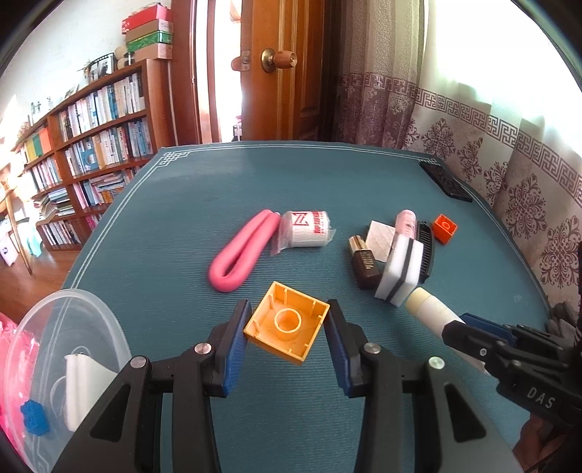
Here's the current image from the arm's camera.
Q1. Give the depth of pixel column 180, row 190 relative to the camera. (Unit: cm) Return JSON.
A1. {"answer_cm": 32.8}

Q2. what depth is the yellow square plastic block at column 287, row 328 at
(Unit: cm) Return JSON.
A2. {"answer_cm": 10.4}

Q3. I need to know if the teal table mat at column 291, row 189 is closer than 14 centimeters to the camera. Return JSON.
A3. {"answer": false}

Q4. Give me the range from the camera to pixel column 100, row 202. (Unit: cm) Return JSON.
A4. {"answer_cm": 104.3}

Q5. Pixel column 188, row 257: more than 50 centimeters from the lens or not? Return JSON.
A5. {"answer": false}

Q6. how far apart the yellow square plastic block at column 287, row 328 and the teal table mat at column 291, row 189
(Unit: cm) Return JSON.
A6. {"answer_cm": 25.9}

